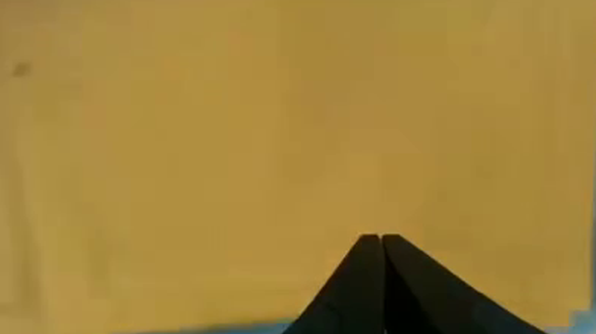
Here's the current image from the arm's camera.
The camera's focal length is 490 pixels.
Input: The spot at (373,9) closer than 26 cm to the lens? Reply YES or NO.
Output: YES.
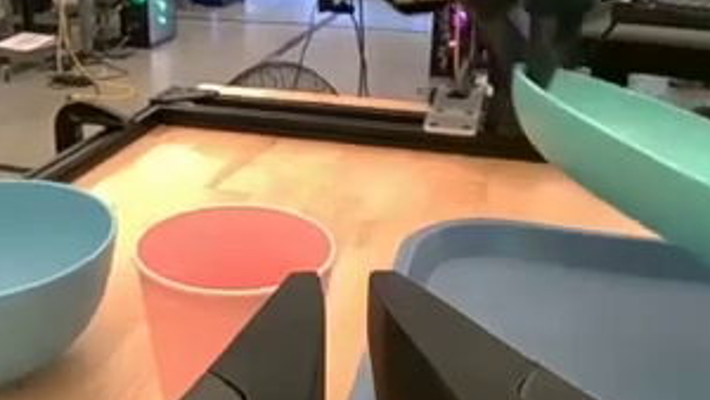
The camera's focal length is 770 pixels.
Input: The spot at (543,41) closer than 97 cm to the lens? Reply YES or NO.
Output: YES.
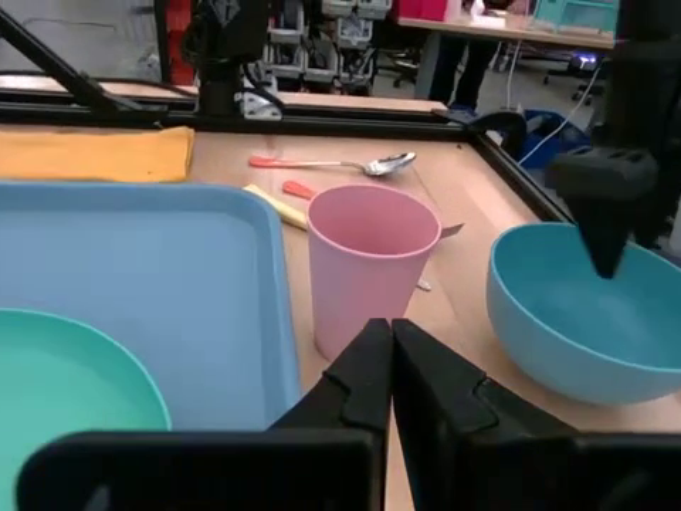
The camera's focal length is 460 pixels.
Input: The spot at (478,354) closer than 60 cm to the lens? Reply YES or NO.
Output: YES.
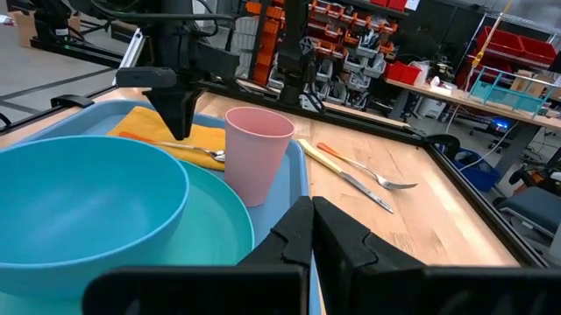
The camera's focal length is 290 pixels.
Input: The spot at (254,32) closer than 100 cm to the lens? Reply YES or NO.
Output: NO.
